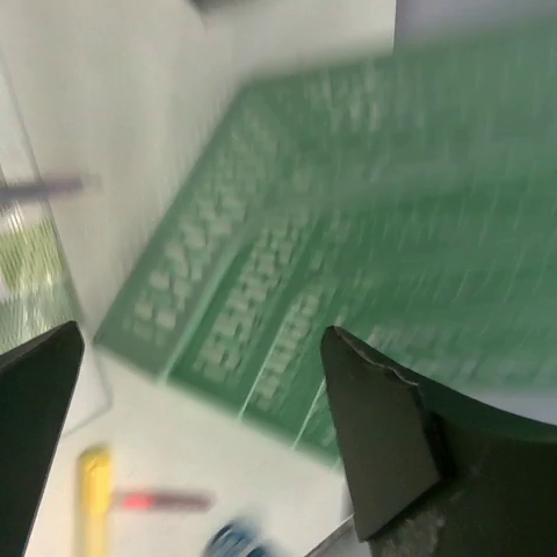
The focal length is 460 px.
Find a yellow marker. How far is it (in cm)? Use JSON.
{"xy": [94, 464], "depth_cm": 33.8}
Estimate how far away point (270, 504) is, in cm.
50.4
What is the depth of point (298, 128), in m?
0.305
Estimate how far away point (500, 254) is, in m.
0.362
